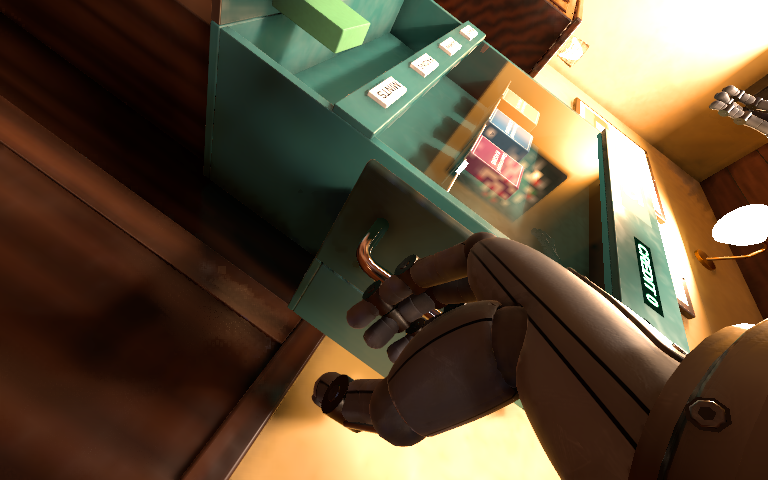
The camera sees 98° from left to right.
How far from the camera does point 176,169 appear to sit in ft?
1.660

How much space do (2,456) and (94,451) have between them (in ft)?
0.208

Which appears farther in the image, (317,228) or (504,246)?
(317,228)

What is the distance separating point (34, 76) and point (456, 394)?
2.366ft

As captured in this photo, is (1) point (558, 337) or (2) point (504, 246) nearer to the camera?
(1) point (558, 337)

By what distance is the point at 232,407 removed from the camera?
0.375 metres

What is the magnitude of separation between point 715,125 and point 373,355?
7.820ft

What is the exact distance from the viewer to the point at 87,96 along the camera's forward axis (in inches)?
19.97

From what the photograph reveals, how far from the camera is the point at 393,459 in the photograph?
0.432m

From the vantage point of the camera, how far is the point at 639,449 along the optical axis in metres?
0.044

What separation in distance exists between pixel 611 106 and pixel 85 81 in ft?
7.576

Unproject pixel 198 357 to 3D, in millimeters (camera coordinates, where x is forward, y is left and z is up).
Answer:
(387, 215, -136)

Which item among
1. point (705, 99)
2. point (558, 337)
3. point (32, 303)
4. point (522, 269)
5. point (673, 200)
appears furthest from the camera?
point (705, 99)

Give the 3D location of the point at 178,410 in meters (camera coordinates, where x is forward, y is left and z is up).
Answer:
(0.354, 0.217, -0.180)

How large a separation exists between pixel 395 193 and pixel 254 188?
32.7cm

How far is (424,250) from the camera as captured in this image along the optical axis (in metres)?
0.226

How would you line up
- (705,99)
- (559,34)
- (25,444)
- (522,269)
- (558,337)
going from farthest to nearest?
(705,99) → (559,34) → (25,444) → (522,269) → (558,337)

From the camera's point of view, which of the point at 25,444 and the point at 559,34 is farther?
the point at 559,34

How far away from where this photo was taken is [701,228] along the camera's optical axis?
1.510 meters

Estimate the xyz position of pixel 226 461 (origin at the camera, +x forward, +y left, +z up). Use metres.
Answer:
(0.337, 0.159, -0.223)

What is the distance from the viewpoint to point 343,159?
1.216 feet

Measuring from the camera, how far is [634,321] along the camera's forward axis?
0.218 feet

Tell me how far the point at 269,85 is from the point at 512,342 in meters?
0.366
